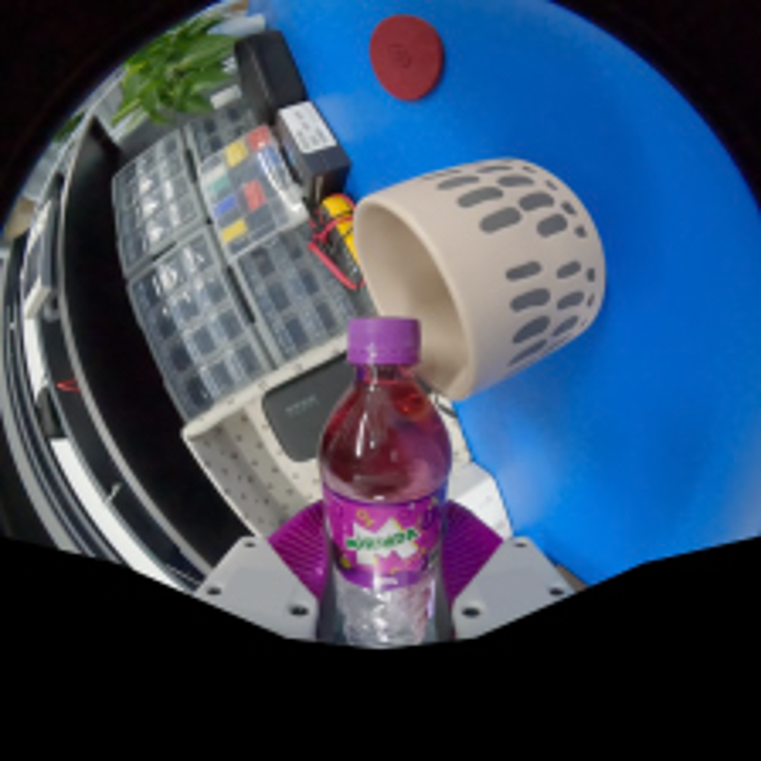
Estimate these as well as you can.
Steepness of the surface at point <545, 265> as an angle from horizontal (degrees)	87°
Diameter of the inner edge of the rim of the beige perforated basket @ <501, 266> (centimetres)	9.0 centimetres
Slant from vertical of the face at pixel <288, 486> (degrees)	0°
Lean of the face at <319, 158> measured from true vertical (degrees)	3°
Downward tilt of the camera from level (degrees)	8°
